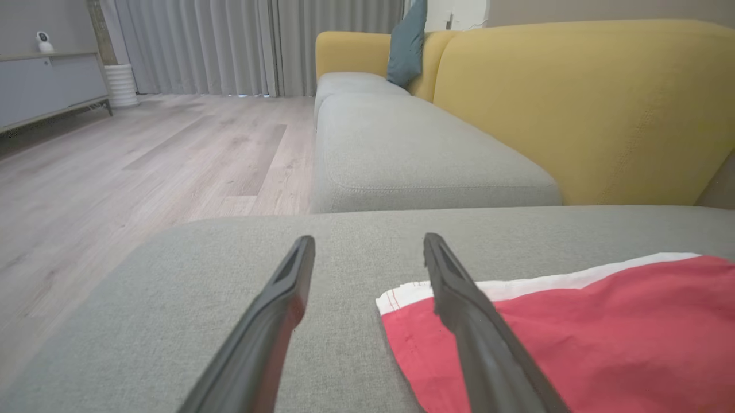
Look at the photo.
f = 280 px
> Check whether the distance from the camera to pixel column 604, row 164 exceeds 36 cm.
(A) Yes
(B) No
(A)
> How far is pixel column 62, row 312 from where the picture was taken?
(A) 31.9 cm
(B) 64.7 cm
(B)
> please estimate depth for pixel column 300, row 117
(A) 146.0 cm
(B) 244.8 cm
(C) 87.1 cm
(D) 51.9 cm
(B)
> distance camera pixel column 99, row 295
(A) 26.9 cm
(B) 44.0 cm
(A)
> Estimate the real-world distance between pixel column 62, row 312 and pixel column 604, row 164.
(A) 62.1 cm
(B) 90.1 cm
(C) 130.6 cm
(D) 189.3 cm
(C)
